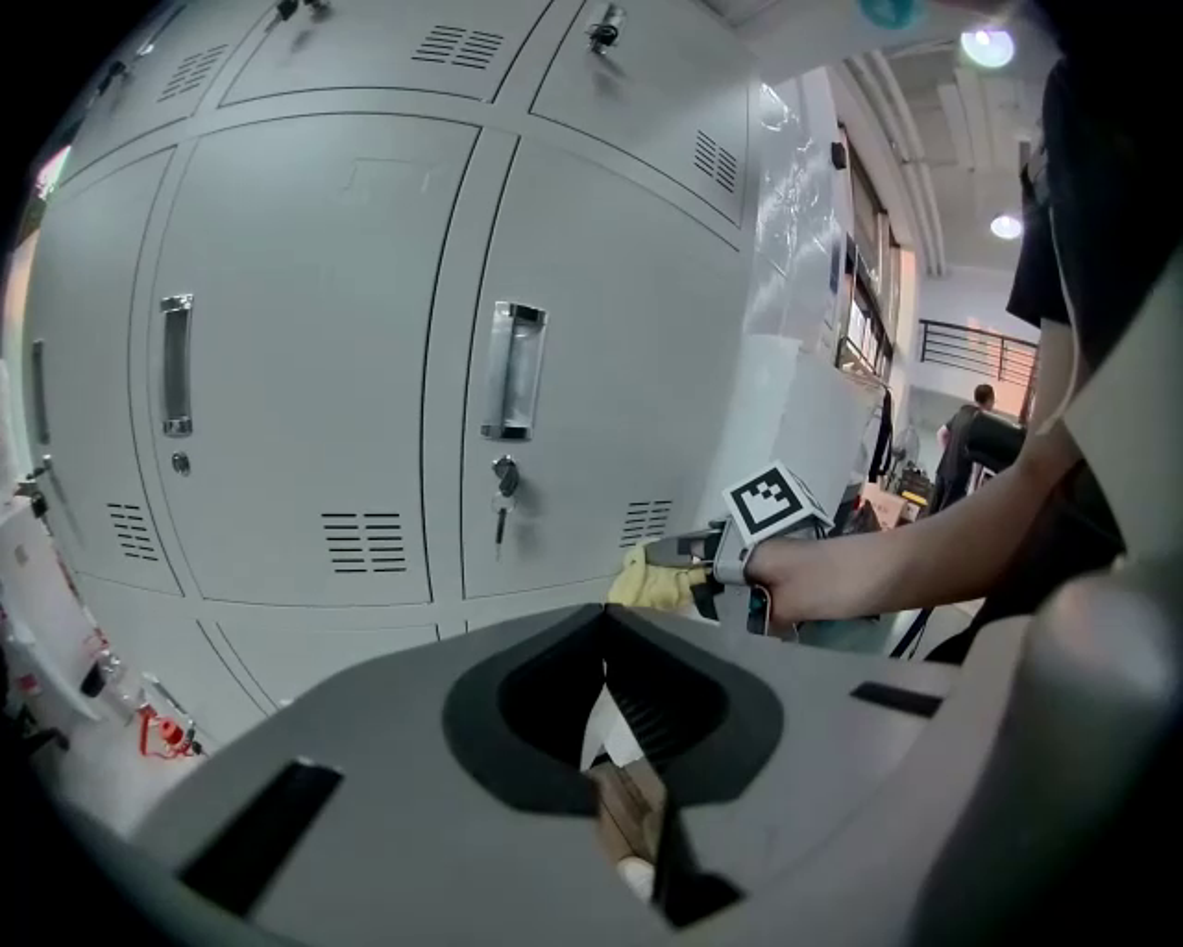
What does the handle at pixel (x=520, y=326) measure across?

In reality, the handle at pixel (x=520, y=326) is 39mm wide.

